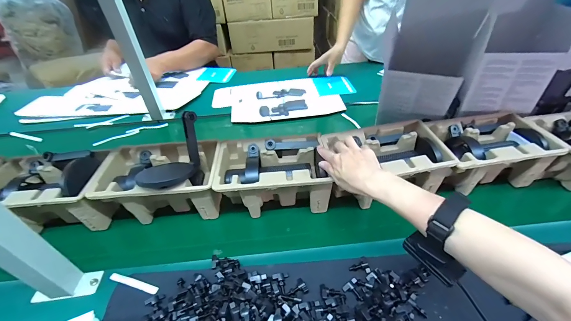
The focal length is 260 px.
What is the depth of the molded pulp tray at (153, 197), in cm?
54.1
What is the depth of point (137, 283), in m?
0.432
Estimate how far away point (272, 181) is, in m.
0.493
